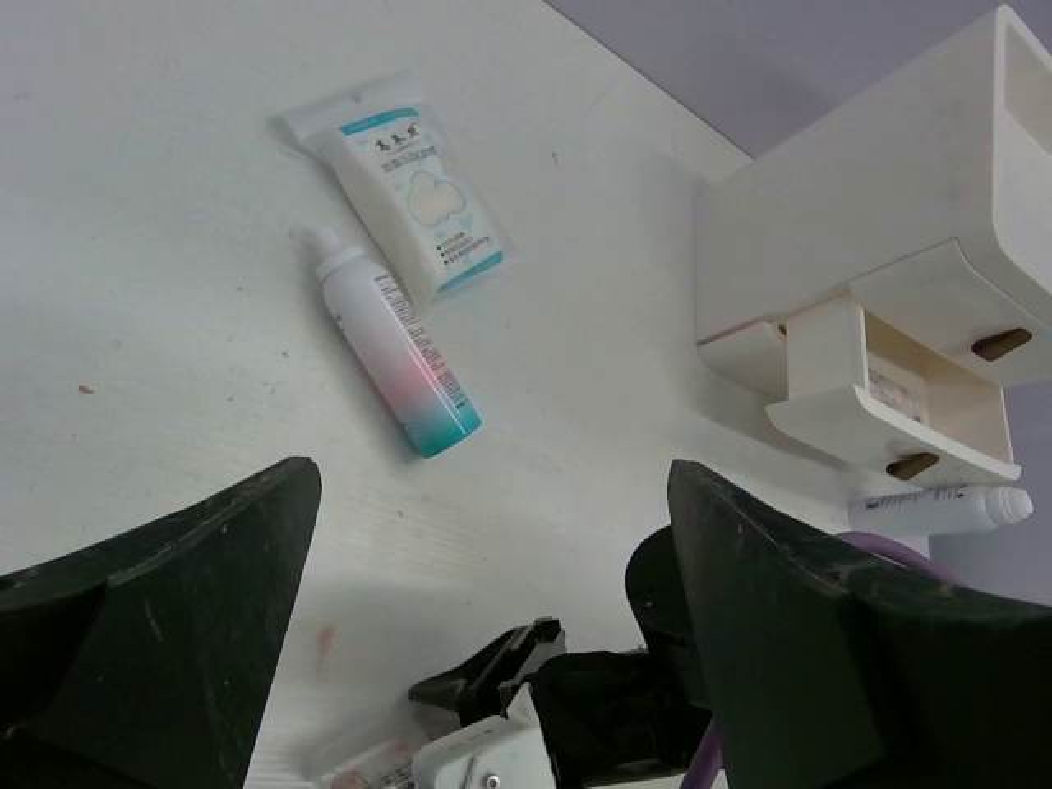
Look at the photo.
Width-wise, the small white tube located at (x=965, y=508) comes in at 0.043 m.
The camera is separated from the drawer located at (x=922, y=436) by 0.502 m.
